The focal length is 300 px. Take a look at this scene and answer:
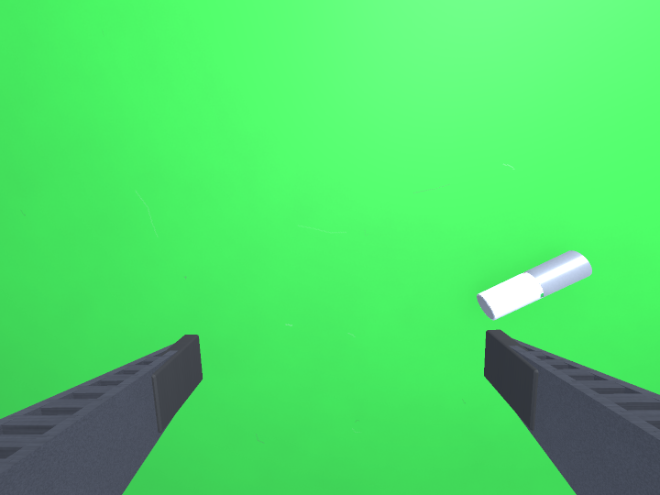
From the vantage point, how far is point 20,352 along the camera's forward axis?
0.159 m

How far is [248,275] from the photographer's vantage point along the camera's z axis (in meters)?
0.153

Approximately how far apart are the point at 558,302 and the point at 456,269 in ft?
0.190

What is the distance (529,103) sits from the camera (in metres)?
0.141

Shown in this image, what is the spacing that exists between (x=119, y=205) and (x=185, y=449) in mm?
139

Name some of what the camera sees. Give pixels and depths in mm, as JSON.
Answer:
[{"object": "battery", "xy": [533, 284], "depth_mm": 140}]

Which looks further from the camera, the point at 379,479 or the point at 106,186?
the point at 379,479

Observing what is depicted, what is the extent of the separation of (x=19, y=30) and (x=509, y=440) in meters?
0.323

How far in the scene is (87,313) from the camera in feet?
0.510

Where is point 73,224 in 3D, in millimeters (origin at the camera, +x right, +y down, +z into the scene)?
(-129, -12, 149)

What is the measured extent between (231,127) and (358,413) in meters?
0.165

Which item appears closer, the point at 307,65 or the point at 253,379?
the point at 307,65

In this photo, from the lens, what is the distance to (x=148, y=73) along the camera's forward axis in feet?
0.454

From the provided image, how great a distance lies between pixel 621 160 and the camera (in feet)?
0.475

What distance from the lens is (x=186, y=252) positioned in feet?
0.495

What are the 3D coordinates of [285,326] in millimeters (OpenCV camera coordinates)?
(-24, 42, 157)

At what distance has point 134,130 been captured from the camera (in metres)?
0.142

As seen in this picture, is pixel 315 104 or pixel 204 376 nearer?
pixel 315 104
